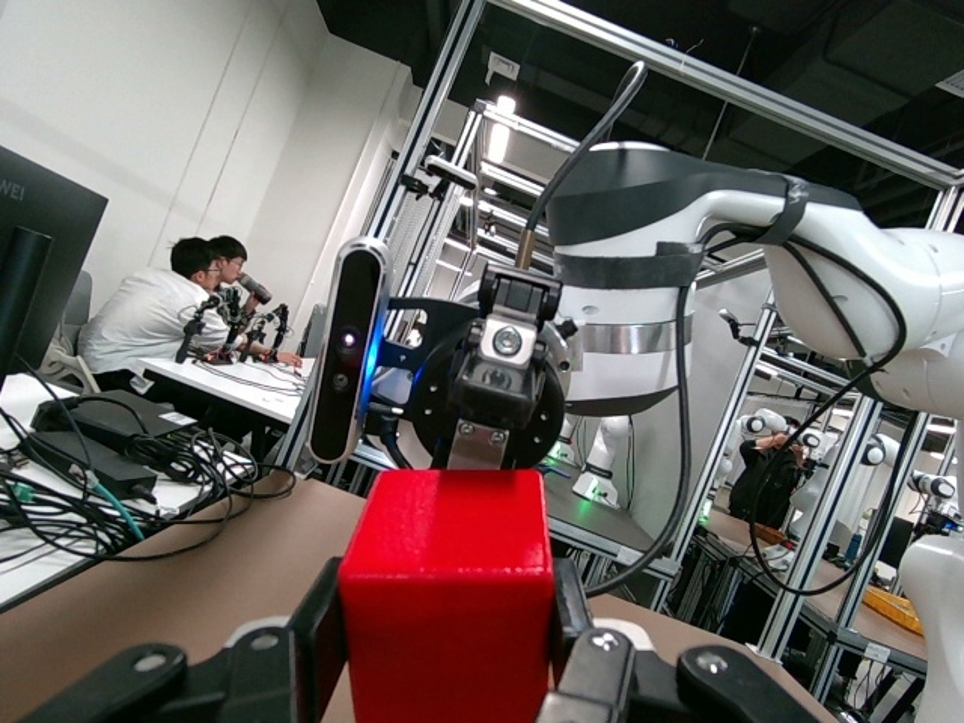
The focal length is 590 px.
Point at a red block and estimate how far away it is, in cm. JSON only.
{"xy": [446, 591], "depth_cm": 12.6}
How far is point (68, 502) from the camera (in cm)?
72.6
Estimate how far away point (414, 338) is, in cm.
28.1
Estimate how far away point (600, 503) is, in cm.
253.4
